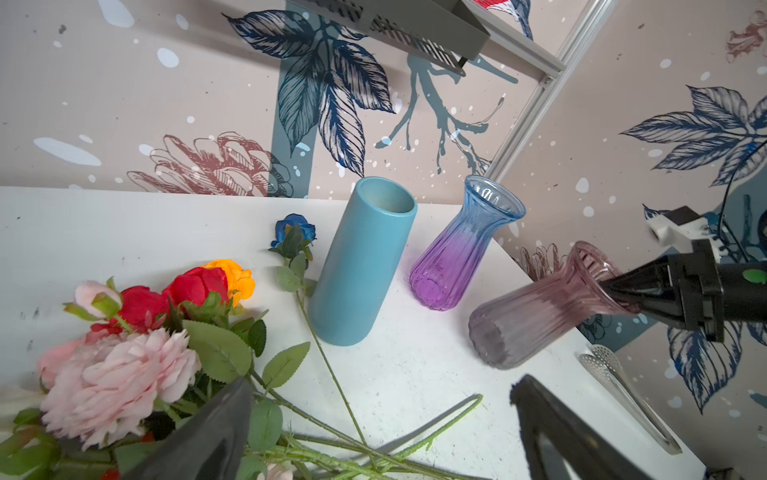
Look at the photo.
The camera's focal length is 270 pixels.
To close the gap between the pink bloom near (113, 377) and the blue ceramic vase by moving only the blue ceramic vase, which way should the arm slide it in the image, left or right?
a) left
b) right
=> a) left
If the arm is centered on the pink bloom and needs to be centered on the blue ceramic vase, does it move right or left in the camera view?
a) right
b) left
=> a) right
With focus locked on the blue rose near (294, 219), does the blue ceramic vase sit behind the focus or in front of the focus?
a) behind the focus
b) in front of the focus
=> b) in front of the focus
If a printed copy of the photo were rotated by 180 degrees twice, where would the red rose near (201, 281) be, right or left?
a) left
b) right
=> a) left
